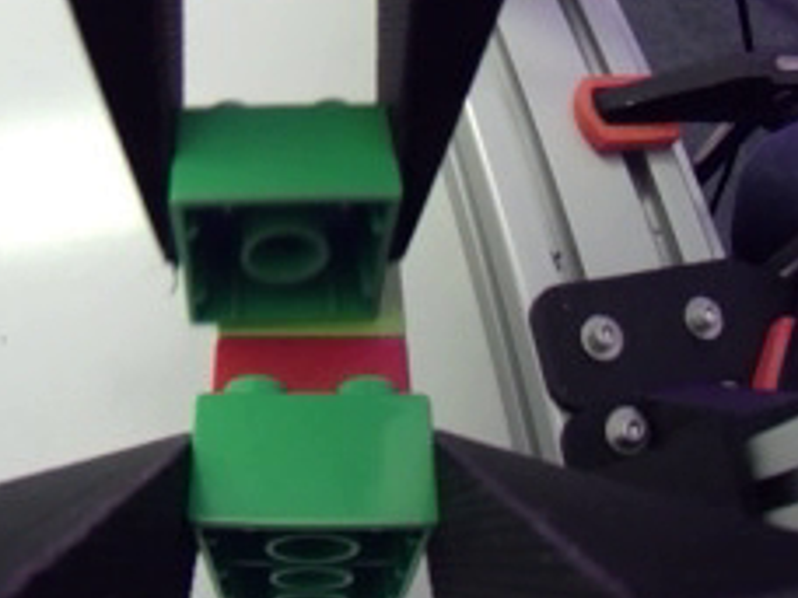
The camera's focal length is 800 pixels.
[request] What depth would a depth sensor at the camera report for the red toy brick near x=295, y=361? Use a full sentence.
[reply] The red toy brick near x=295, y=361 is at a depth of 128 millimeters.
